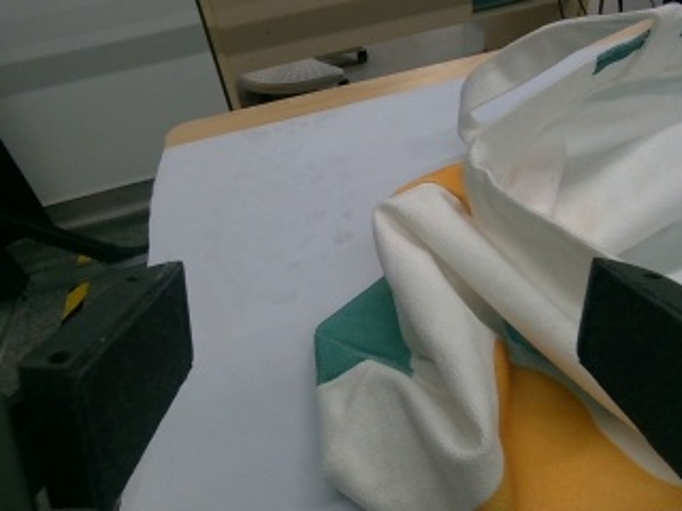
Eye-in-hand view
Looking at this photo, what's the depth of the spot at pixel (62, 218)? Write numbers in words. One thousand three hundred fifty-seven millimetres.
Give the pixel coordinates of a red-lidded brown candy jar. No red-lidded brown candy jar in view.
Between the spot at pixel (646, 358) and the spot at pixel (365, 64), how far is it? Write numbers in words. Two thousand one hundred eleven millimetres.
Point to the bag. (631, 137)
